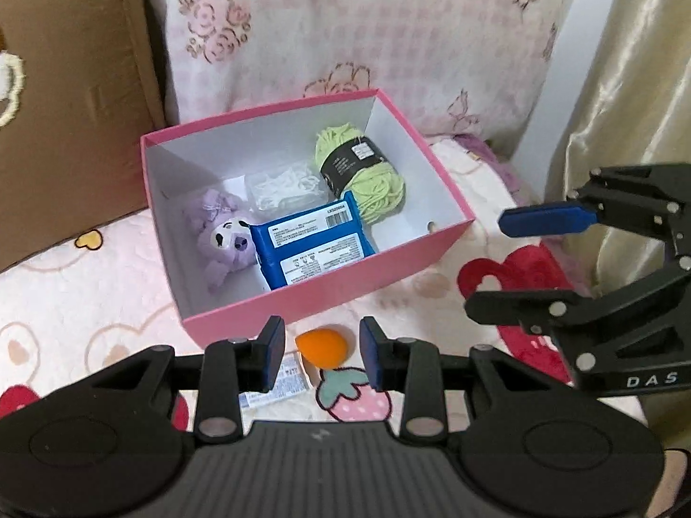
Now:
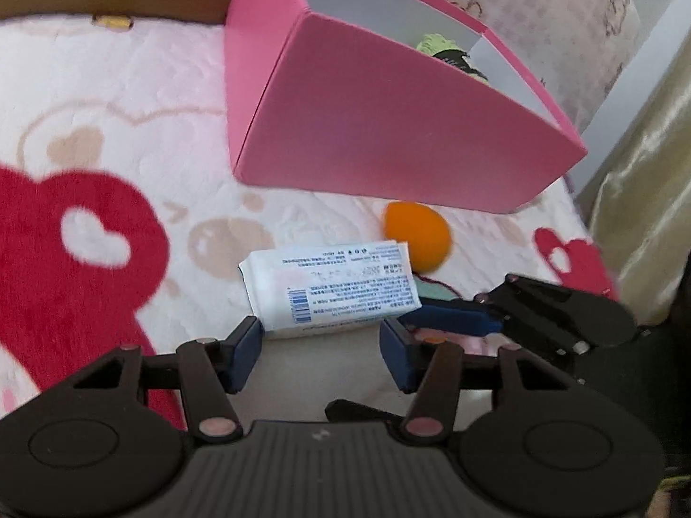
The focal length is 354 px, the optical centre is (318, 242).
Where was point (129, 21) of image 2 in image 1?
[98, 234]
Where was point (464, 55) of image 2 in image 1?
[357, 143]
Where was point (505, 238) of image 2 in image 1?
[421, 297]
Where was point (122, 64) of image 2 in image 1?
[112, 284]
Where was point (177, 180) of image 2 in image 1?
hidden
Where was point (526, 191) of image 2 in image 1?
[428, 260]
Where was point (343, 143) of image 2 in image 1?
[251, 326]
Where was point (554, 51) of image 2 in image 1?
[464, 60]
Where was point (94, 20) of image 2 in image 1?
[76, 242]
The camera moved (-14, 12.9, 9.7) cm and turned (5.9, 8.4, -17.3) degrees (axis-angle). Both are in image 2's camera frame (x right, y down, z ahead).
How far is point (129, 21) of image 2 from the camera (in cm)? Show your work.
Match in image 1: (98, 234)
Lens distortion: too large to triangulate
Estimated depth ≈ 22.6 cm
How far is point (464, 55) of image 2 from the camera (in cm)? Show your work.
Match in image 1: (357, 143)
Lens distortion: too large to triangulate
Estimated depth ≈ 30.3 cm
